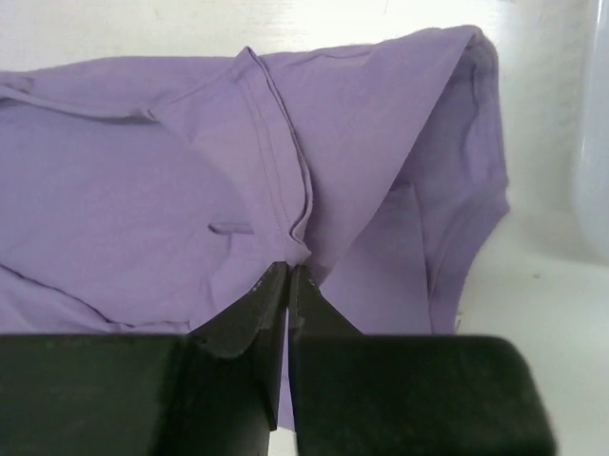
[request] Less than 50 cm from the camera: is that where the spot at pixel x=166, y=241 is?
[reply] yes
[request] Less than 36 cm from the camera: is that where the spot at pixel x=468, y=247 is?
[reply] yes
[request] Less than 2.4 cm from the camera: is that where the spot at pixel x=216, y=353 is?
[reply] no
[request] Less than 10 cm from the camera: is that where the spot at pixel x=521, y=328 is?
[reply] no
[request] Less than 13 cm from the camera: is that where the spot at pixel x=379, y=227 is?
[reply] no
